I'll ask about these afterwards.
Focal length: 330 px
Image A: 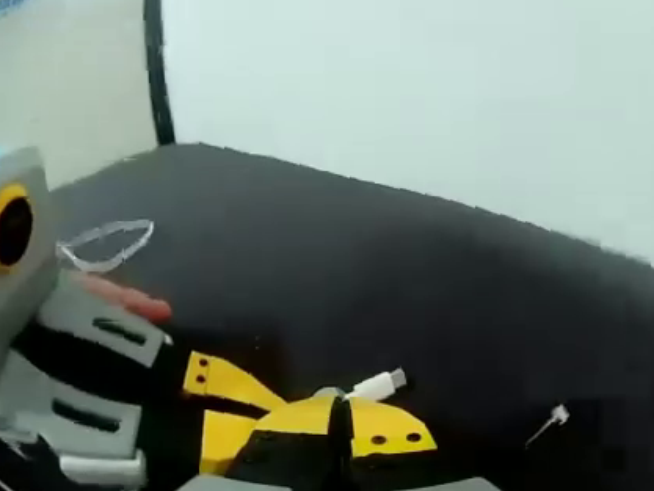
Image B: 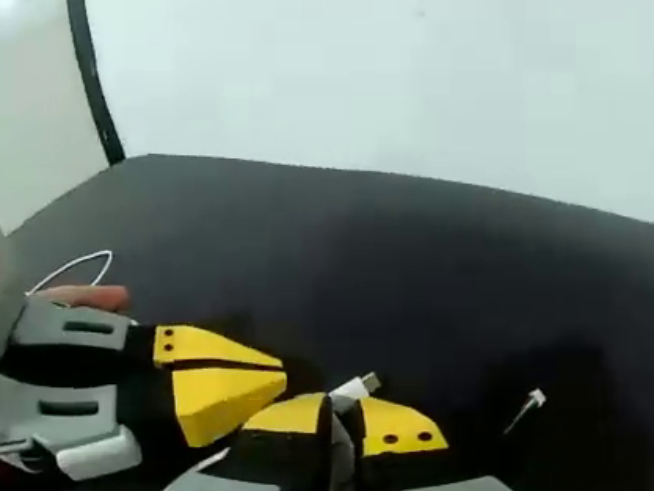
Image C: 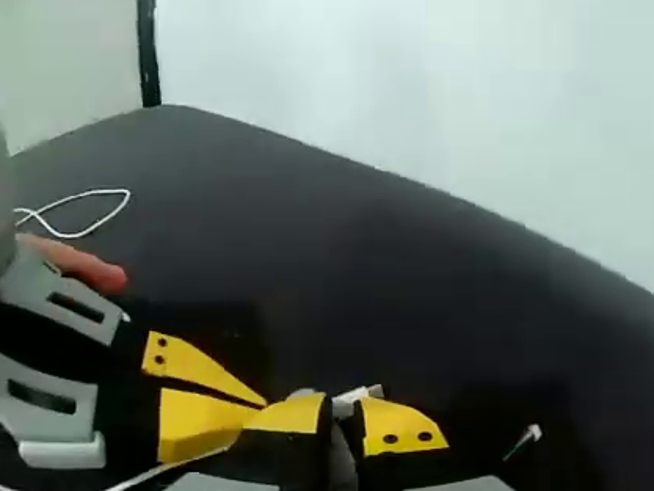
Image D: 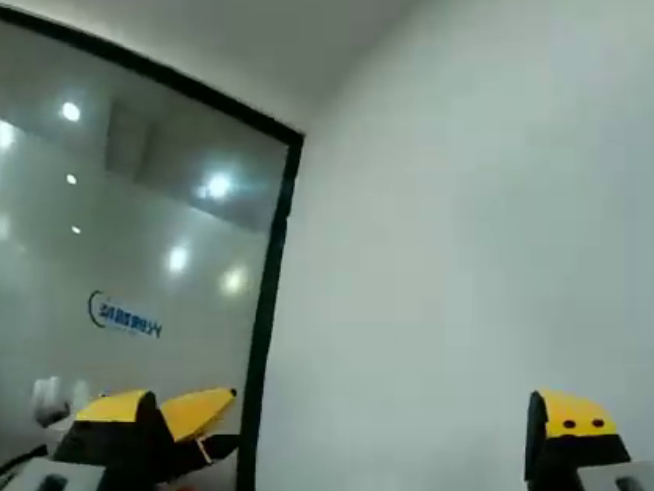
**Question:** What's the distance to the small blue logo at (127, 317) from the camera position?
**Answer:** approx. 828 mm

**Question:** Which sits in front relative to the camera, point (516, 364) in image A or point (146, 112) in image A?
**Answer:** point (516, 364) in image A

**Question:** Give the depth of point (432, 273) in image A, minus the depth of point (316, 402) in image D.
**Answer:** -503 mm

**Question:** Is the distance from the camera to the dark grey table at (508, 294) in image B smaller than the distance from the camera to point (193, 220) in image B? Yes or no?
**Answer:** yes

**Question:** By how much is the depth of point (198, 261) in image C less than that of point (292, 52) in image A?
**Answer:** 188 mm

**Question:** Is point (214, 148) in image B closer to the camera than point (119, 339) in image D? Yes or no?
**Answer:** yes

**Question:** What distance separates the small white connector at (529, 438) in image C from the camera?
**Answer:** approx. 108 mm

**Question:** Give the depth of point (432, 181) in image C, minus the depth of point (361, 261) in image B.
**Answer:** 100 mm

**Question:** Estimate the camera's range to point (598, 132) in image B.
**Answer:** approx. 183 mm

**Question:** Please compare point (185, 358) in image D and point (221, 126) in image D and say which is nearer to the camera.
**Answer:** point (185, 358) in image D

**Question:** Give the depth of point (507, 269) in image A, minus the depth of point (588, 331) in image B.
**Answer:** 78 mm

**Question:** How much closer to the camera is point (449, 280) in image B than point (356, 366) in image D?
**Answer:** 472 mm

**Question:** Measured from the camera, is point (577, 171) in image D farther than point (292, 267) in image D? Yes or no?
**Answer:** no

